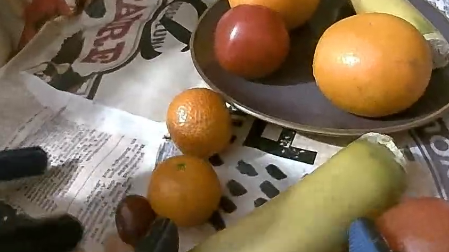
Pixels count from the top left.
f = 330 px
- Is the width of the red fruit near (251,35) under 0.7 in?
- Nope
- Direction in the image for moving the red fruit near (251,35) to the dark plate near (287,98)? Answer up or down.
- Down
